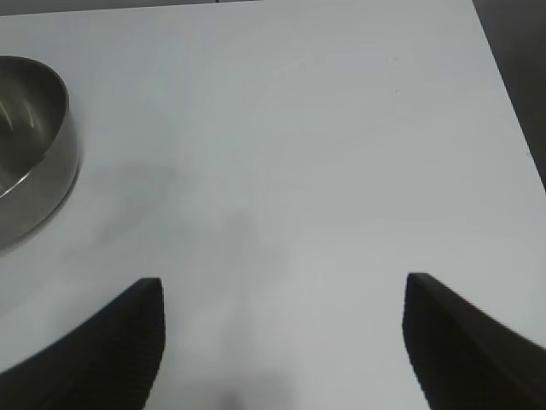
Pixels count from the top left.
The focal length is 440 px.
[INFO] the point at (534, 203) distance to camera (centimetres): 39.9
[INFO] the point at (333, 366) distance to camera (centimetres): 31.9
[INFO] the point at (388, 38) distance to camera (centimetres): 53.7
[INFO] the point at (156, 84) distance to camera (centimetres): 51.2
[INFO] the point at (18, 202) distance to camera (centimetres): 35.1
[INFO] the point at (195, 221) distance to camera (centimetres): 39.9
